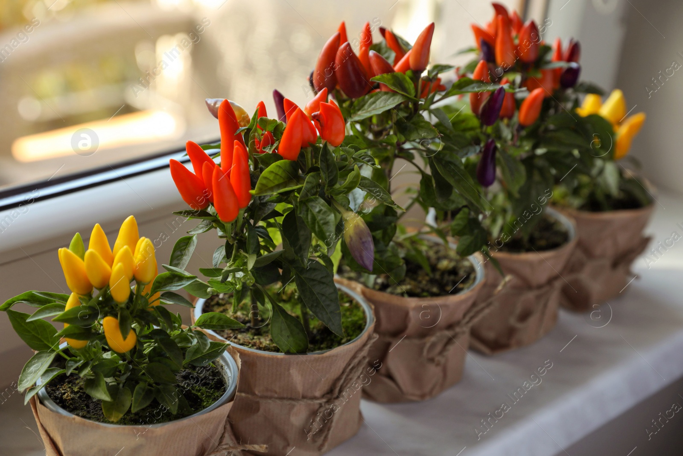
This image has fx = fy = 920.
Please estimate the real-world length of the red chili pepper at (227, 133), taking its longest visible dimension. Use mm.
My estimate is 42mm.
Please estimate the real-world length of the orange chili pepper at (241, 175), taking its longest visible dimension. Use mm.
My estimate is 39mm.
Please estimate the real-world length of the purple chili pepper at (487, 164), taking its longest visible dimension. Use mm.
My estimate is 36mm.
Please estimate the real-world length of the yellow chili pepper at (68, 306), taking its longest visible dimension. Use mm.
My estimate is 32mm.
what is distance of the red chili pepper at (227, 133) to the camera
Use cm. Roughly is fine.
55cm, roughly.
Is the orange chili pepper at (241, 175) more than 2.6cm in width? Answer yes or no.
No.
